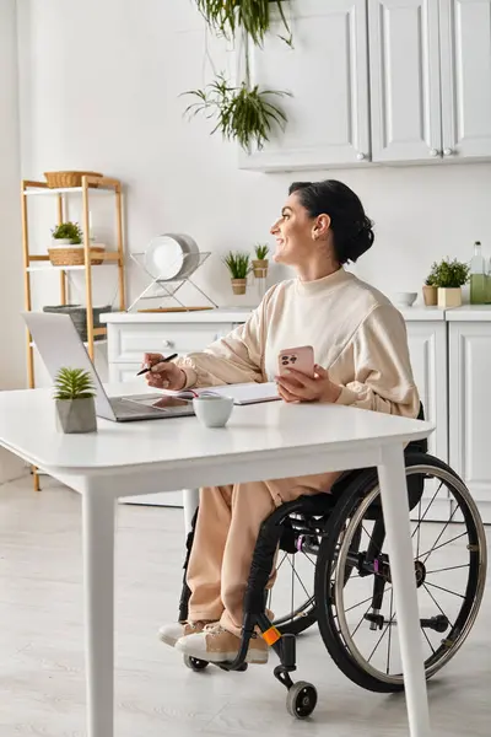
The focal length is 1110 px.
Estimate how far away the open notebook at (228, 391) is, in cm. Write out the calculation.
Endpoints: (157, 396), (277, 389)
Actual size: about 29.4 cm
Size in pixels = sqrt((277 - 157)^2 + (396 - 389)^2) = 120 px
Distance from the camera = focal length * actual size / size in pixels = 1110 * 29.4 / 120 = 271.9 cm
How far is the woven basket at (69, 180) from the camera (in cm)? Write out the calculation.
Endpoints: (45, 179), (102, 177)
Actual size: about 25.7 cm
Size in pixels = sqrt((102 - 45)^2 + (179 - 177)^2) = 57 px
Distance from the camera = focal length * actual size / size in pixels = 1110 * 25.7 / 57 = 500.5 cm
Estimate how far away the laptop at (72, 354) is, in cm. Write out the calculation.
Endpoints: (25, 311), (177, 418)
Actual size: about 40.7 cm
Size in pixels = sqrt((177 - 25)^2 + (418 - 311)^2) = 186 px
Distance from the camera = focal length * actual size / size in pixels = 1110 * 40.7 / 186 = 242.9 cm
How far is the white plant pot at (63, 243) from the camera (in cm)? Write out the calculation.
Endpoints: (52, 243), (76, 243)
Actual size: about 11.1 cm
Size in pixels = 76 - 52 = 24 px
Distance from the camera = focal length * actual size / size in pixels = 1110 * 11.1 / 24 = 513.4 cm
